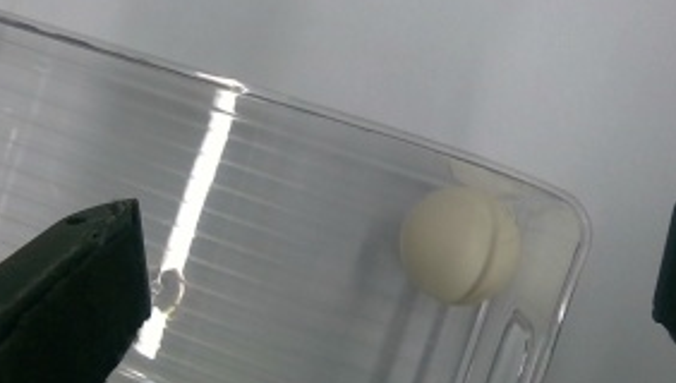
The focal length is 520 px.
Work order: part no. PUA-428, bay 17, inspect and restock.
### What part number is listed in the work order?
PUA-428

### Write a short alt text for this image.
A robot gripper's view of a pale round object in the corner of a clear plastic tray.

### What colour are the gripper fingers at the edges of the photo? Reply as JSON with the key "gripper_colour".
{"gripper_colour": "black"}

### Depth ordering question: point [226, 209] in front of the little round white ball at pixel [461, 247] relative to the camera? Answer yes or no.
no

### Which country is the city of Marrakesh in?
Marrakesh is in Morocco.

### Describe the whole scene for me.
A clear plastic tray with a ridged surface rests on a plain grey surface, with a bright streak of light reflecting off it. A round, off-white object with a groove sits near one corner of the tray. Dark gripper fingers reach in from the left and right edges of the view.

